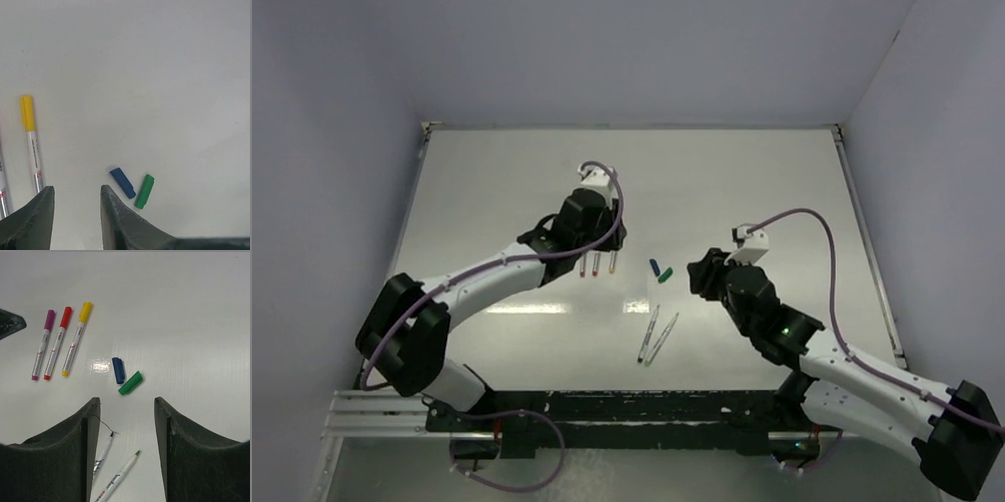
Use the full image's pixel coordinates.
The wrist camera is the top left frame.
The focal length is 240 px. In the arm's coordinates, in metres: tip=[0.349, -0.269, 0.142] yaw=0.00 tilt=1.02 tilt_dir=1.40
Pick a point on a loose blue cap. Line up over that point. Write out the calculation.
Loose blue cap: at (123, 183)
Going straight down, the gripper lands at: (51, 190)
Gap right in the image ≈ 0.082 m
Gap up in the image ≈ 0.008 m
Image right, in the arm's axes = (cos(yaw), sin(yaw)) = (cos(0.00), sin(0.00)) = (1.000, 0.000)
Image up, in the arm's axes = (-sin(yaw), cos(yaw)) = (0.000, 1.000)
Move = gap right · image right + gap up · image up = 0.082 · (1.000, 0.000) + 0.008 · (0.000, 1.000) = (0.082, 0.008) m
Goal = tip + move = (0.349, -0.269) + (0.082, 0.008) = (0.431, -0.261) m
Distance to move = √(0.082² + 0.008²) = 0.082 m
Lined up to begin with (within 0.02 m)? 0.082 ≥ 0.02, so no
